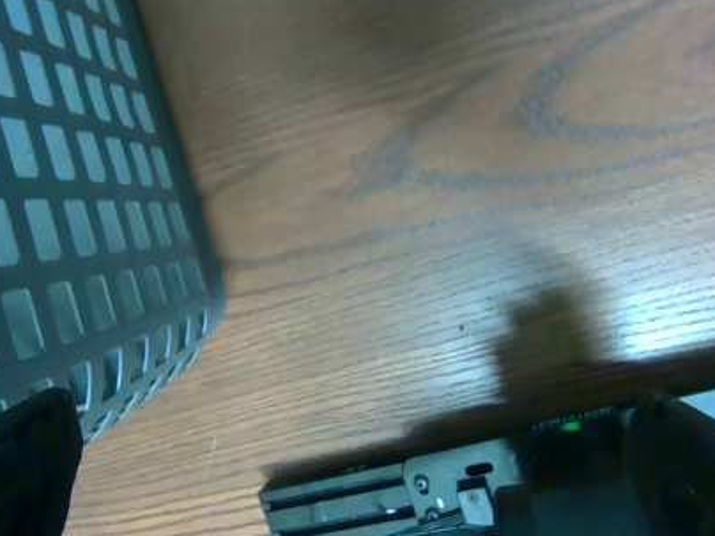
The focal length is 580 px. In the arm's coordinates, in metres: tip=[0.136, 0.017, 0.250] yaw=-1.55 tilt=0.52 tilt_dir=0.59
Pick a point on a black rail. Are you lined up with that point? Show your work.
Black rail: pixel (335, 503)
Going straight down, the gripper lands at: (474, 265)
Gap right in the picture ≈ -0.081 m
Gap up in the picture ≈ -0.151 m
Picture right, in the arm's axes = (cos(yaw), sin(yaw)) = (cos(-1.55), sin(-1.55)) = (0.021, -1.000)
Picture up, in the arm's axes = (-sin(yaw), cos(yaw)) = (1.000, 0.021)
Move = gap right · picture right + gap up · picture up = -0.081 · (0.021, -1.000) + (-0.151) · (1.000, 0.021) = (-0.153, 0.078) m
Goal = tip + move = (0.136, 0.017) + (-0.153, 0.078) = (-0.017, 0.095) m
Distance to move = √((-0.153)² + 0.078²) = 0.172 m
Lined up (within 0.02 m)? 0.172 ≥ 0.02, so no
